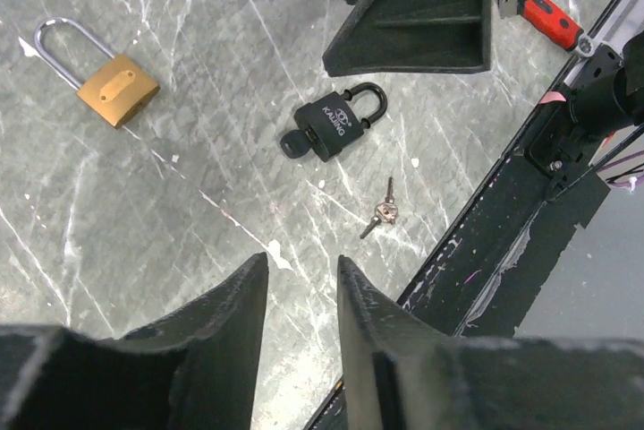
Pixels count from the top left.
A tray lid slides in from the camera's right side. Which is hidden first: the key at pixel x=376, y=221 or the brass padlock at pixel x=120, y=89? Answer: The key
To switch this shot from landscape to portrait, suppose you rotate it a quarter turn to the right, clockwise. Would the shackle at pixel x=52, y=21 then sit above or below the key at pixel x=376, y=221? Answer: Above
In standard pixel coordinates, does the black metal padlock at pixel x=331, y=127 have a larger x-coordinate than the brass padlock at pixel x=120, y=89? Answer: Yes
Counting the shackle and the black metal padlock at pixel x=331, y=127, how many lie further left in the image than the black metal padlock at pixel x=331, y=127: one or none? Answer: One
